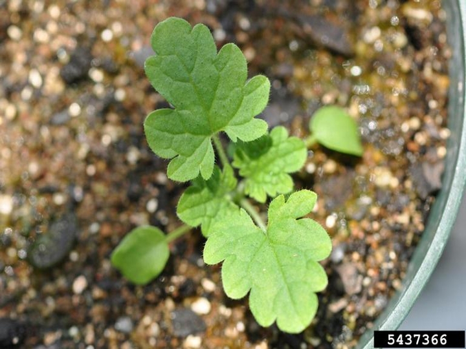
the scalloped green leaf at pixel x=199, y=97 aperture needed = 2.4 cm.
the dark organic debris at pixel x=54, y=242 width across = 0.6 cm.
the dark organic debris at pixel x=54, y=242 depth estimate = 16.9 cm.
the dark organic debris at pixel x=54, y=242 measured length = 1.2 cm.
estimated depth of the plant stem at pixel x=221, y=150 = 15.4 cm.
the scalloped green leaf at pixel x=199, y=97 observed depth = 14.1 cm.
